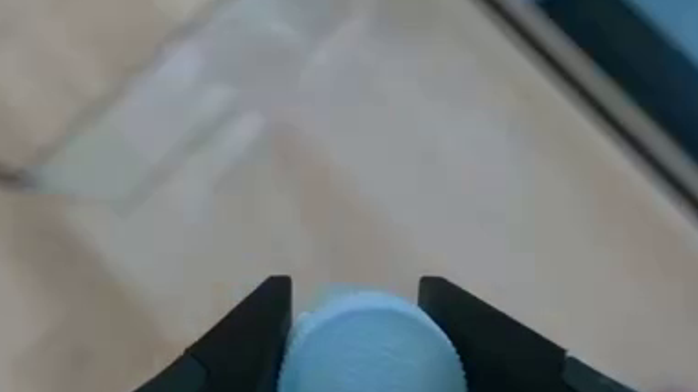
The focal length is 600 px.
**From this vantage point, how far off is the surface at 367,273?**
24.5 centimetres

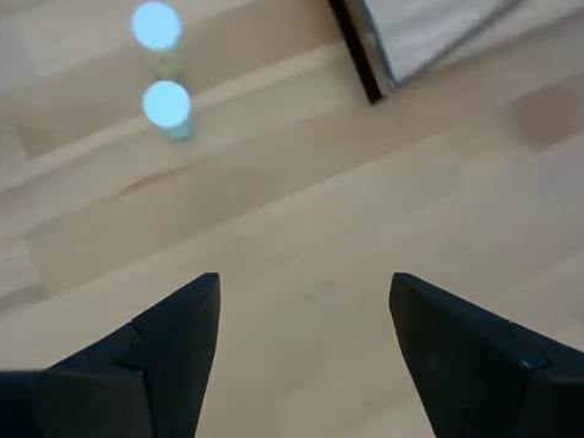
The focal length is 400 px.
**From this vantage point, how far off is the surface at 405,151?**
31.0 centimetres

